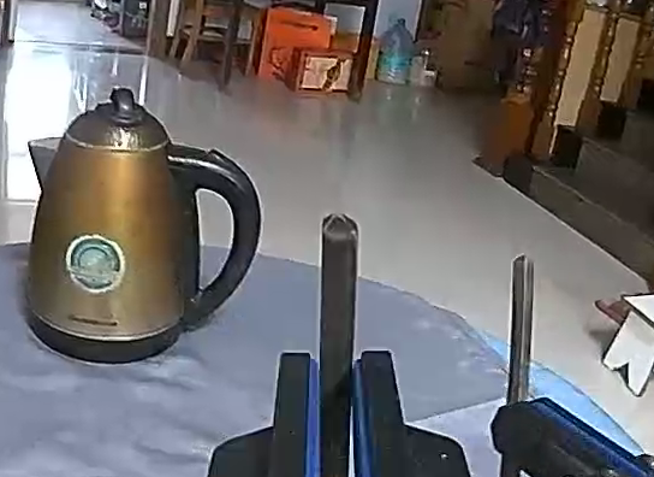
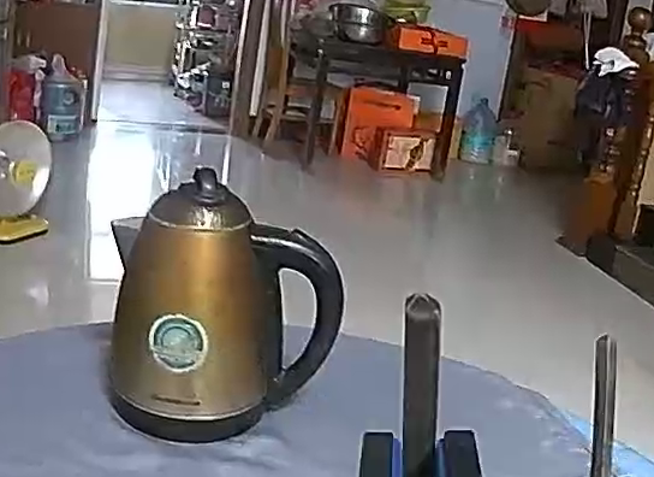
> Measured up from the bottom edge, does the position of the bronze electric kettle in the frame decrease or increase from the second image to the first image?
increase
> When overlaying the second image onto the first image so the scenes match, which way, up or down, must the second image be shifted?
up
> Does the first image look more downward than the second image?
yes
